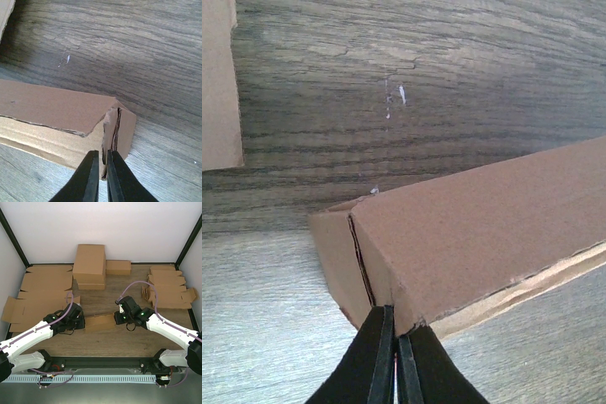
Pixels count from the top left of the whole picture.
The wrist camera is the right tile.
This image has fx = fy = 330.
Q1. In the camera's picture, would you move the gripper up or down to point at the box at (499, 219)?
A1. up

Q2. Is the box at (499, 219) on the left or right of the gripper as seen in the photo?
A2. right

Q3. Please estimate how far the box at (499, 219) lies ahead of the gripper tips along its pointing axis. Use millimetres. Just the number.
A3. 26

